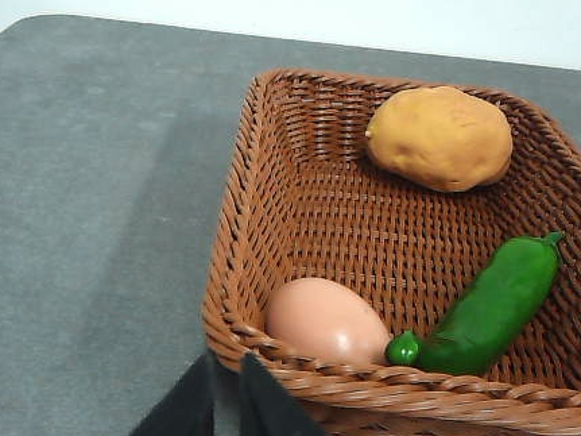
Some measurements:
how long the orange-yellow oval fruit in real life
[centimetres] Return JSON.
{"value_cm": 9.2}
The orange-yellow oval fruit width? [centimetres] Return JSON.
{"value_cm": 6.2}
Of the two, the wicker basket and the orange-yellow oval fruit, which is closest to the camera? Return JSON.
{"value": "wicker basket"}
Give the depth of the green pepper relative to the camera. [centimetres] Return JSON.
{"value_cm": 26.8}
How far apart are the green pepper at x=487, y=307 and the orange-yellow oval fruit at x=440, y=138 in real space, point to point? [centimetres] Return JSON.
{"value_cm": 13.2}
